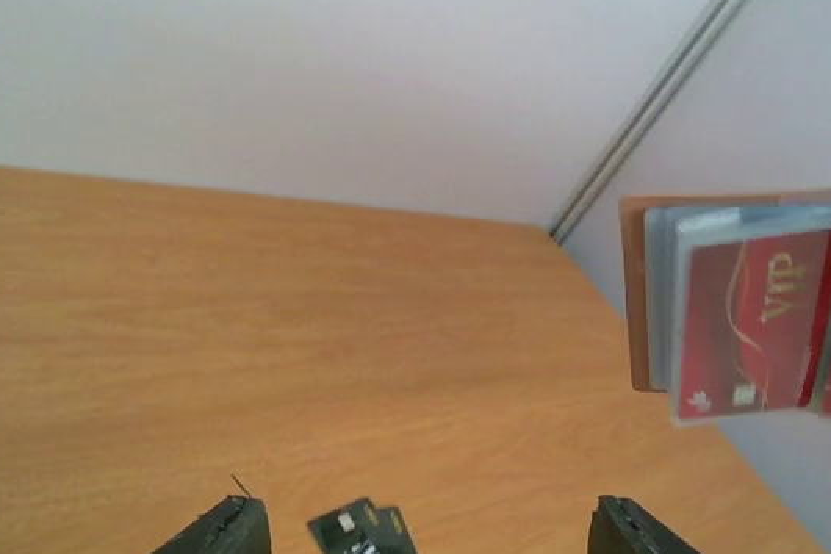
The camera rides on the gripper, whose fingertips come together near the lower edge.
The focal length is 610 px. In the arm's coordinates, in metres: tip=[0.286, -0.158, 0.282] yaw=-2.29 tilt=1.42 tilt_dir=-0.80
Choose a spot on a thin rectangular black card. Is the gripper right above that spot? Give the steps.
Thin rectangular black card: pixel (365, 542)
Where the gripper would land: below the image
Gap right in the image ≈ 0.087 m
Gap up in the image ≈ 0.185 m
Image right, in the arm's axes = (cos(yaw), sin(yaw)) = (cos(-2.29), sin(-2.29)) = (-0.659, -0.752)
Image up, in the arm's axes = (-sin(yaw), cos(yaw)) = (0.752, -0.659)
Move = gap right * image right + gap up * image up = 0.087 * (-0.659, -0.752) + 0.185 * (0.752, -0.659) = (0.082, -0.187) m
New position = tip + move = (0.286, -0.158) + (0.082, -0.187) = (0.368, -0.345) m
Length of the move = sqrt(0.082^2 + (-0.187)^2) = 0.204 m
Lined up (within 0.02 m)? 0.204 >= 0.02, so no
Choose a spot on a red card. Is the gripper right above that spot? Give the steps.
Red card: pixel (759, 291)
Where the gripper would land: below the image
Gap right in the image ≈ 0.127 m
Gap up in the image ≈ 0.133 m
Image right, in the arm's axes = (cos(yaw), sin(yaw)) = (cos(-2.29), sin(-2.29)) = (-0.659, -0.752)
Image up, in the arm's axes = (-sin(yaw), cos(yaw)) = (0.752, -0.659)
Move = gap right * image right + gap up * image up = 0.127 * (-0.659, -0.752) + 0.133 * (0.752, -0.659) = (0.016, -0.183) m
New position = tip + move = (0.286, -0.158) + (0.016, -0.183) = (0.302, -0.341) m
Length of the move = sqrt(0.016^2 + (-0.183)^2) = 0.184 m
Lined up (within 0.02 m)? 0.184 >= 0.02, so no
